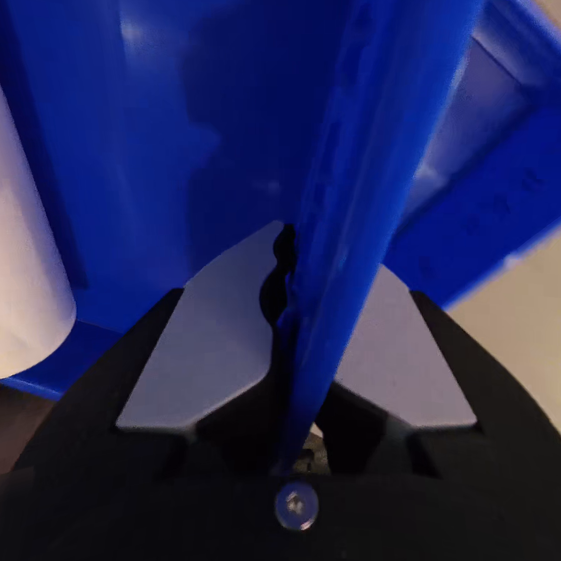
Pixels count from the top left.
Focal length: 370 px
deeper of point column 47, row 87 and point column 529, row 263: point column 529, row 263
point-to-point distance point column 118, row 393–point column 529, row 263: 37.1cm
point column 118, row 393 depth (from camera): 7.4cm
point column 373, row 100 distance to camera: 4.8cm
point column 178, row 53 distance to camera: 13.3cm
